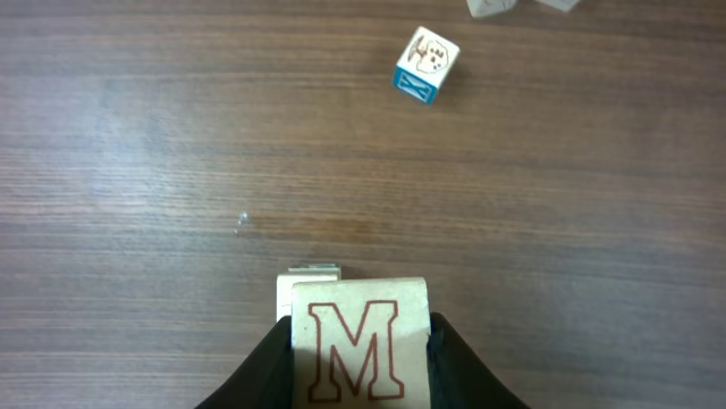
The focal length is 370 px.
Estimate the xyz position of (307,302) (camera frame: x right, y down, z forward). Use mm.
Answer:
(-13, 23, 86)

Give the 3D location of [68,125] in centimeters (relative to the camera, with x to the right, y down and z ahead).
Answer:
(-20.2, -5.5, 24.9)

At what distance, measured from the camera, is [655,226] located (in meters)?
0.248

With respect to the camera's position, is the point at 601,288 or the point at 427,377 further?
the point at 601,288

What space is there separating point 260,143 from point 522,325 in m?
0.212

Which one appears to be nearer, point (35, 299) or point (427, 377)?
point (427, 377)

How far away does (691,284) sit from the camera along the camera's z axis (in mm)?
245

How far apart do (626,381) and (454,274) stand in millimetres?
133

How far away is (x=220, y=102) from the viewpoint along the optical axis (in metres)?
0.252

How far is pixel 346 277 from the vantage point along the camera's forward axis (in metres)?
0.242

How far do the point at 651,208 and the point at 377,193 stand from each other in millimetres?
188

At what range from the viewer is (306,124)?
25.1cm

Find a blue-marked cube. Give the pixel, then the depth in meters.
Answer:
[428,65], 0.225 meters

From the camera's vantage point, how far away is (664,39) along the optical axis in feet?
0.852

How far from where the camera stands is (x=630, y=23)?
261 mm

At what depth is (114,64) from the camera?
0.254 metres

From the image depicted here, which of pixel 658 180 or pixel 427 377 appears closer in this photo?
pixel 427 377

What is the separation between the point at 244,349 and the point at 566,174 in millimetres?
244
